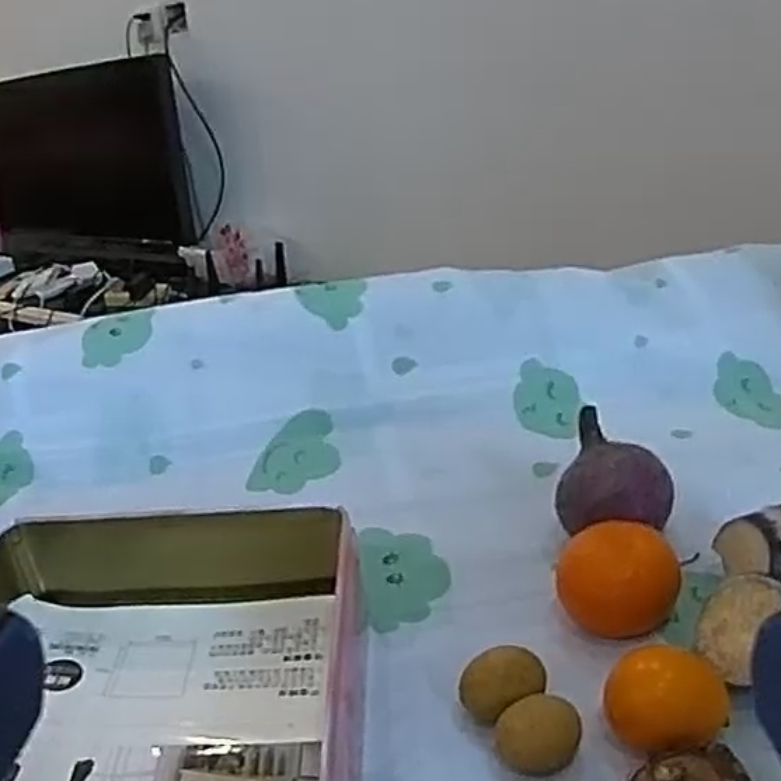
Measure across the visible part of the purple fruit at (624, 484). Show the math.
True size ≈ 4.5 cm
Endpoints: (568, 467), (671, 498)
Size in the image = √((671 - 568)² + (498 - 467)²) = 108 px
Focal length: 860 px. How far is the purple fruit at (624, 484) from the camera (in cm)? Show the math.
Distance = focal length · true size / size in the image = 860 · 4.5 / 108 = 35.8 cm
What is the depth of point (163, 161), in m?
1.794
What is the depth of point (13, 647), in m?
0.096
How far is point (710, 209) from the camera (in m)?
1.361
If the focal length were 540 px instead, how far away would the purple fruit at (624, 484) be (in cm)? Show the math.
Distance = focal length · true size / size in the image = 540 · 4.5 / 108 = 22.5 cm
